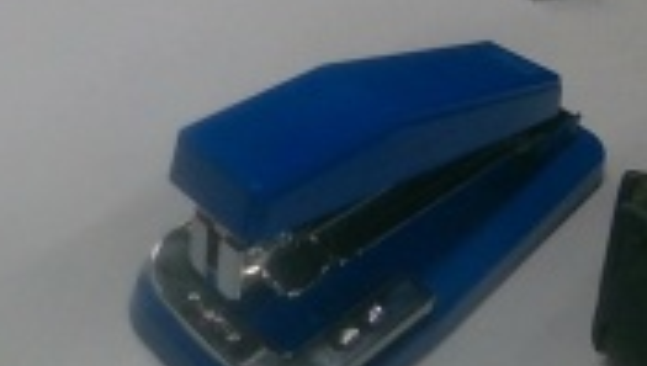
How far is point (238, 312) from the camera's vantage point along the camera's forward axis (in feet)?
0.562

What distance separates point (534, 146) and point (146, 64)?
0.122 metres

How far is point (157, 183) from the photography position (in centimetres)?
22.2

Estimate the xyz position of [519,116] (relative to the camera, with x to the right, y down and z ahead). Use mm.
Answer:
(46, -16, 206)

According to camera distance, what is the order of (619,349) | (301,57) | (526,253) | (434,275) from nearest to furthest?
(619,349)
(434,275)
(526,253)
(301,57)

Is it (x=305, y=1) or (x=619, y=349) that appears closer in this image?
(x=619, y=349)

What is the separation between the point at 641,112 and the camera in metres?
0.268

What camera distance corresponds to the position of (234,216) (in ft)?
0.471

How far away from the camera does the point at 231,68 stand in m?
0.265

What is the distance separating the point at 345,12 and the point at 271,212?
168 mm

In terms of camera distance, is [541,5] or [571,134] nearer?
[571,134]

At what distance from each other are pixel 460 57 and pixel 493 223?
42mm

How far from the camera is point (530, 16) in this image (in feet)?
0.999

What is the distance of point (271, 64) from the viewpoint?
10.56 inches

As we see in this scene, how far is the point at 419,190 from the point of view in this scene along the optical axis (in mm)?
196

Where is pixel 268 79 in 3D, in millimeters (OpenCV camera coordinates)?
(-19, -34, 263)

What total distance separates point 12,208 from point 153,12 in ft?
0.347

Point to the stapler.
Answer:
[367, 216]
